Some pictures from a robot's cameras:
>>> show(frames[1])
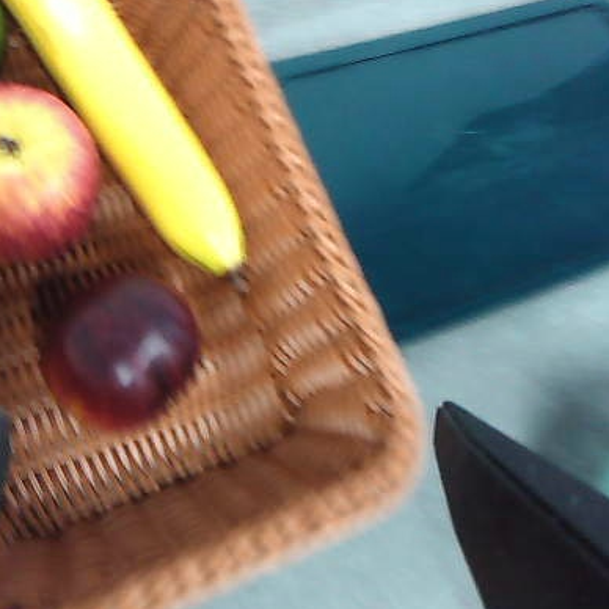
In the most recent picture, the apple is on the left.
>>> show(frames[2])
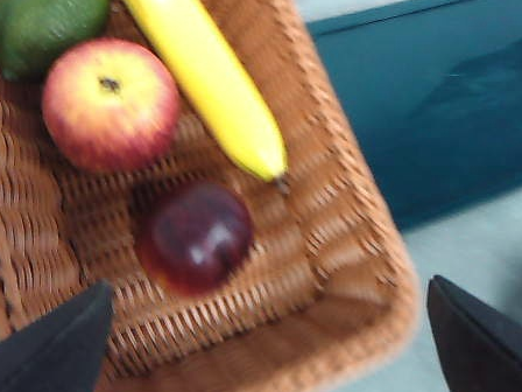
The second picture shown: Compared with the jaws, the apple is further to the left in the image.
